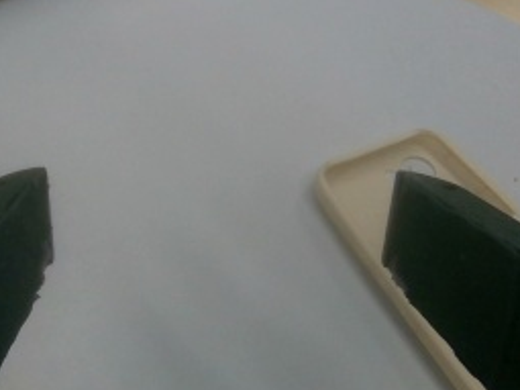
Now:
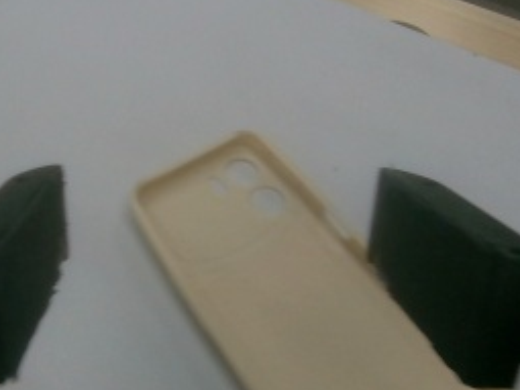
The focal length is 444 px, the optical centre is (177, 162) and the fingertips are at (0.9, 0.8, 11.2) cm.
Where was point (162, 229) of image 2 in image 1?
[345, 212]
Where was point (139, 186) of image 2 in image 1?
[326, 169]
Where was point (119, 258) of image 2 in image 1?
[304, 233]
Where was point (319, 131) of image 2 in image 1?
[494, 139]
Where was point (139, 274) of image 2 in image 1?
[325, 250]
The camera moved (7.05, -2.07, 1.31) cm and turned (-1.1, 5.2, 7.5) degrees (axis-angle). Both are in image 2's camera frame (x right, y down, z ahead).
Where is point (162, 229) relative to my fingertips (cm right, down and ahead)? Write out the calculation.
Same point in image 1: (345, 212)
Lens distortion: small
Without the rotation = (345, 212) rotated by (1.1, -5.2, -7.5) degrees = (305, 183)
Shift in x = 305 - 162 = 143 px
Pixels from centre = 305 - 177 = 128 px
Depth = (focal length * move right - pixels from centre * move ahead) / shift = (444 * 7.05 - 128 * 1.31) / 143 = (3130.2 - 167.68) / 143 = 2962.52 / 143 = 20.7 cm
Right of the camera = (x - centre x) * depth / focal length = (162 - 177) * 20.7 / 444 = -0.7 cm
Down from the camera = (y - centre y) * depth / focal length = (229 - 162) * 20.7 / 444 = 3.1 cm
From the fingertips = (right, down, depth) - fingertips = (-0.7, 3.1, 20.7) - (0.9, 0.8, 11.2) = (-1.6, 2.3, 9.5) cm
If I closed now, would that point be between the fingertips? no
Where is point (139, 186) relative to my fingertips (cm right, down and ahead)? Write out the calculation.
Same point in image 1: (326, 169)
Lens distortion: small
Without the rotation = (326, 169) rotated by (1.1, -5.2, -7.5) degrees = (282, 144)
Shift in x = 282 - 139 = 143 px
Pixels from centre = 282 - 177 = 105 px
Depth = (focal length * move right - pixels from centre * move ahead) / shift = (444 * 7.05 - 105 * 1.31) / 143 = (3130.2 - 137.55) / 143 = 2992.65 / 143 = 20.9 cm
Right of the camera = (x - centre x) * depth / focal length = (139 - 177) * 20.9 / 444 = -1.8 cm
Down from the camera = (y - centre y) * depth / focal length = (186 - 162) * 20.9 / 444 = 1.1 cm
From the fingertips = (right, down, depth) - fingertips = (-1.8, 1.1, 20.9) - (0.9, 0.8, 11.2) = (-2.7, 0.3, 9.7) cm
If I closed now, would that point be between the fingertips? no
